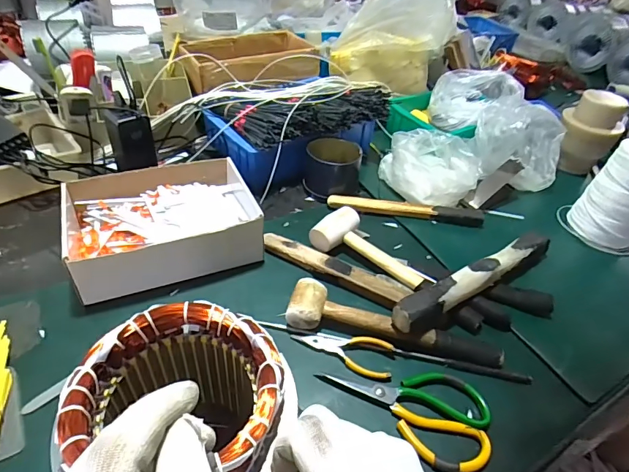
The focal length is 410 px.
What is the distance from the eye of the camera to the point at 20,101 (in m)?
0.819

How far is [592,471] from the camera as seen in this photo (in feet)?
3.014

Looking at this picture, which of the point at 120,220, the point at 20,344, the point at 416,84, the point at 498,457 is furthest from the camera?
the point at 416,84

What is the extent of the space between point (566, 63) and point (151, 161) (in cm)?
152.1

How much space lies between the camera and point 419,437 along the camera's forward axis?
426 millimetres

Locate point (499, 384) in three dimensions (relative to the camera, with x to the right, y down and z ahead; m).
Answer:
(0.216, 0.173, 0.483)

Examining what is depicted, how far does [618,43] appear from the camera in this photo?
4.533 ft

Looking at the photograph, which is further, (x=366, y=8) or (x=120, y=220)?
(x=366, y=8)

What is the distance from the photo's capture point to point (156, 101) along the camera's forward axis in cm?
81.6

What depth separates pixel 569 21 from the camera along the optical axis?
1.569 m

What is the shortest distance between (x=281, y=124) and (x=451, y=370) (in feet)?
1.504

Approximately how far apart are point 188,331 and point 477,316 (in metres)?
0.375

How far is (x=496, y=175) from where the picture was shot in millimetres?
751

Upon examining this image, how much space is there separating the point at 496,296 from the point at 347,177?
30.6cm

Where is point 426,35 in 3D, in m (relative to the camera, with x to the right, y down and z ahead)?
(0.253, -0.455, 0.937)

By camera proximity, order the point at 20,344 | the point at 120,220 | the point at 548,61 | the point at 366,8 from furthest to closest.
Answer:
1. the point at 548,61
2. the point at 366,8
3. the point at 120,220
4. the point at 20,344

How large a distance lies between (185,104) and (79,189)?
0.878 ft

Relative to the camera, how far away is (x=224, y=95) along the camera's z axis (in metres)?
0.767

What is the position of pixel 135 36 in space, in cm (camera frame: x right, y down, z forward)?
(-36.6, -40.9, 84.5)

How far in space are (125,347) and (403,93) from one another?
0.880 meters

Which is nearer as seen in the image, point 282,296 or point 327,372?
point 327,372

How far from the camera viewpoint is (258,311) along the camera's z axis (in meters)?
0.558

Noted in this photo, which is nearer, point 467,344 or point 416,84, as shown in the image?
point 467,344
